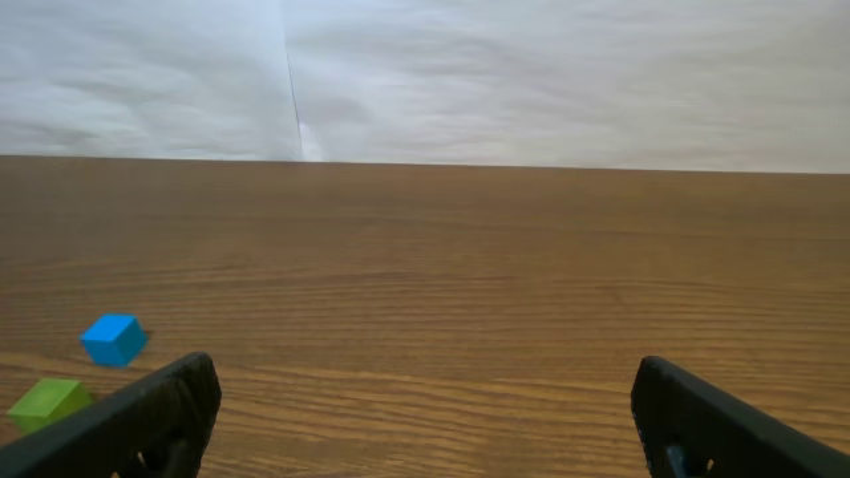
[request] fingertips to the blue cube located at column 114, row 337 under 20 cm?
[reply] no
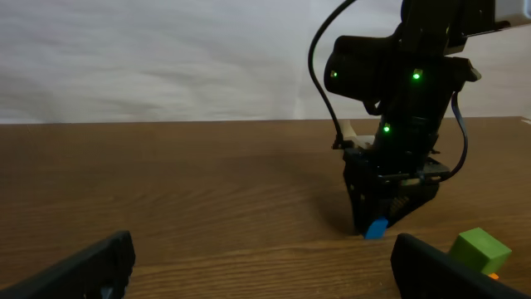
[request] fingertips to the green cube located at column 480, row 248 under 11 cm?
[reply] no
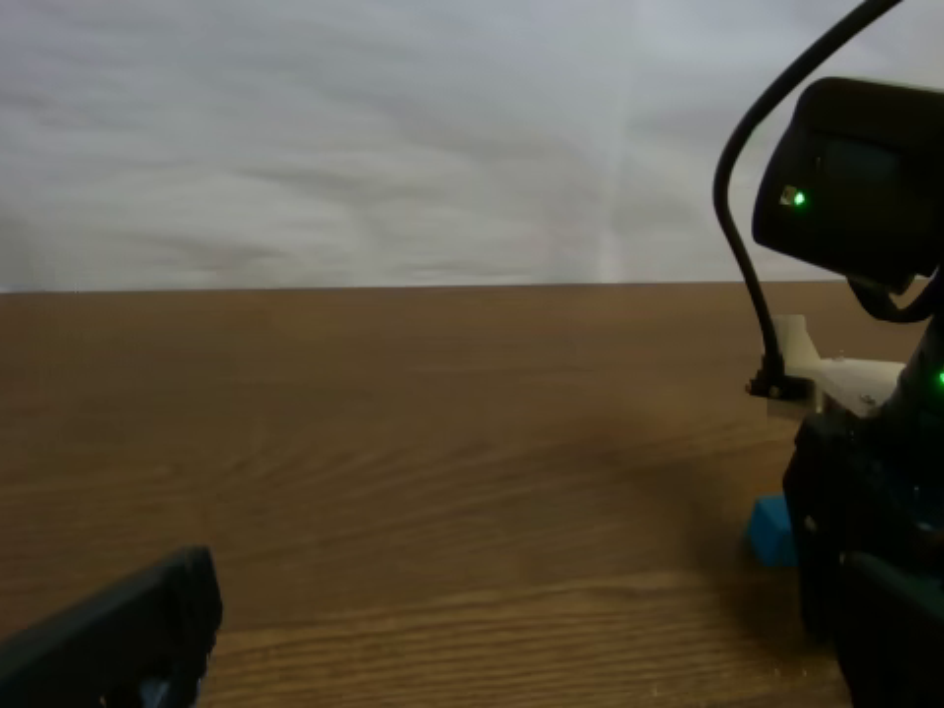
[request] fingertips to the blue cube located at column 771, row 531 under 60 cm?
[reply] yes
